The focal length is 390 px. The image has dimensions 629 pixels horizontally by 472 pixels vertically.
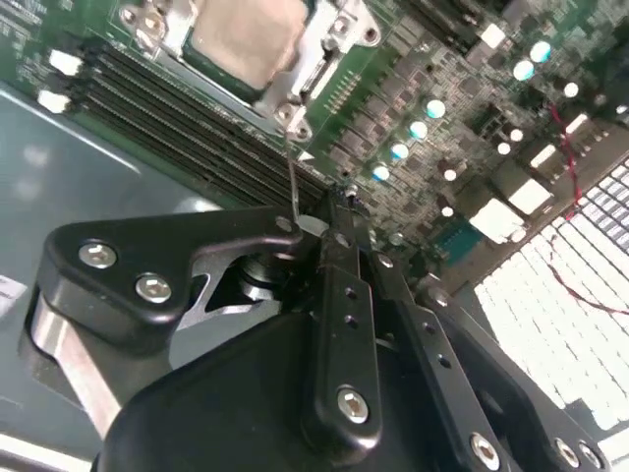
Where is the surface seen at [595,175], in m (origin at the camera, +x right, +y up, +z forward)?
(0.128, 0.027, 0.175)

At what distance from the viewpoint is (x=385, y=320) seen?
100 millimetres

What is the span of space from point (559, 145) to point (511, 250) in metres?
0.055

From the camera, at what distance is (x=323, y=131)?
200mm

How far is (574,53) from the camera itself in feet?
0.583

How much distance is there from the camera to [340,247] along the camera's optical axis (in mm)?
117

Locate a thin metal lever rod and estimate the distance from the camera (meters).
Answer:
(293, 192), 0.213 meters

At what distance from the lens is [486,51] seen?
163 millimetres

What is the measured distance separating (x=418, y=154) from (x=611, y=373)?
0.411ft

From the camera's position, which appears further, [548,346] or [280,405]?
[548,346]

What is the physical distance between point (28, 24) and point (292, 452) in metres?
0.217

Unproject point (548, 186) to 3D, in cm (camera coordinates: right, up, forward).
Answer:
(11.6, 2.4, 19.0)

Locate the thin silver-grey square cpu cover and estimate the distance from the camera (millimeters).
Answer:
(297, 90), 185 millimeters

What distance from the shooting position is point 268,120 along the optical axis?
0.643ft

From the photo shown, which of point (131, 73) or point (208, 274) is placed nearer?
point (208, 274)

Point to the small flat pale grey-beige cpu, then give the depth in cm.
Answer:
(241, 33), 17.0 cm

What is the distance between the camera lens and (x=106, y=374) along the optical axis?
0.063 m

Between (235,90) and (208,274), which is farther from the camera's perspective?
(235,90)

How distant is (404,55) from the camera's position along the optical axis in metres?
0.180

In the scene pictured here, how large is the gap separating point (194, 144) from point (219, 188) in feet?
0.092
